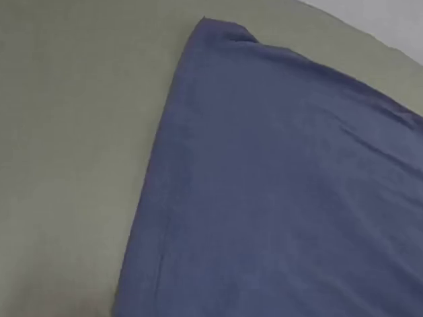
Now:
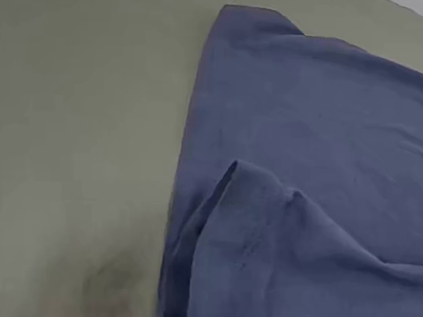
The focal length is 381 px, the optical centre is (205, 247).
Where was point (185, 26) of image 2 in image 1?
[172, 30]
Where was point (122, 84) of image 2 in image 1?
[129, 61]
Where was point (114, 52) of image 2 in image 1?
[123, 41]
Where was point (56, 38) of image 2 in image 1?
[82, 27]
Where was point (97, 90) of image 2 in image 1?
[113, 62]
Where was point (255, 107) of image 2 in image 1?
[216, 83]
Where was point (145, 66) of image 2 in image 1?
[144, 52]
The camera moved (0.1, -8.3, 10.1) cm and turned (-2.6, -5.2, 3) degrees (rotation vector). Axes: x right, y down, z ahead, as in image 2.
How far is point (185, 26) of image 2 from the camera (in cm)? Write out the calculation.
In image 1: (172, 30)
Lens distortion: too large to triangulate
Depth ~ 29.3 cm
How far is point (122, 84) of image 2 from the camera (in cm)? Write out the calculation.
In image 1: (129, 61)
Lens distortion: too large to triangulate
Depth ~ 22.1 cm
